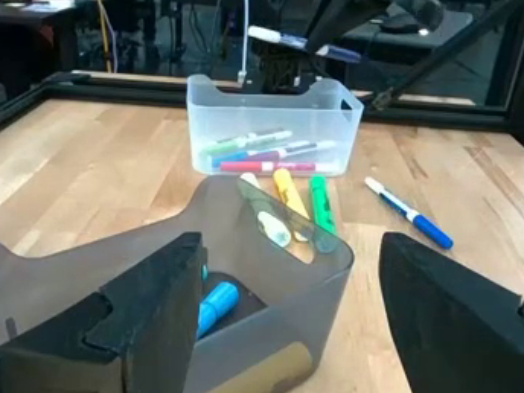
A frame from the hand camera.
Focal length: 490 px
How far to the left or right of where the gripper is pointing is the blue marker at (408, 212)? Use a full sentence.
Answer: Compared with the fingertips, the blue marker at (408, 212) sits off to the side by 0.154 metres to the right.
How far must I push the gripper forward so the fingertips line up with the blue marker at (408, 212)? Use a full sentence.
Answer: Looking down the gripper's axis, the fingertips are behind the blue marker at (408, 212) by 0.338 metres.
